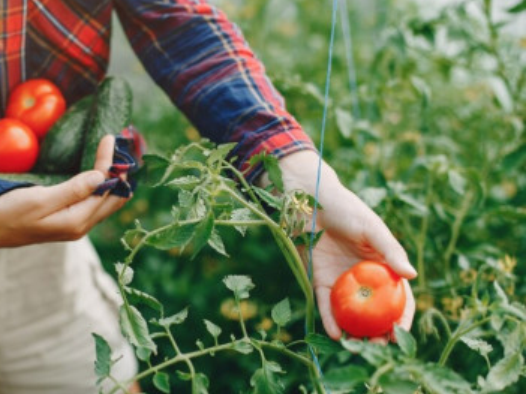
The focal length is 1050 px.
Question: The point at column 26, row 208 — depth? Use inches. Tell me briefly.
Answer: Depth: 42.2 in.

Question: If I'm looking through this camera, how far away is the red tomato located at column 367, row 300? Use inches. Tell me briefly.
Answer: 38.2 in.

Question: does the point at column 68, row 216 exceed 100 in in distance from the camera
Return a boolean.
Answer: False

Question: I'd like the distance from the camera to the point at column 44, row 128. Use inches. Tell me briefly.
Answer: Roughly 47.5 in.

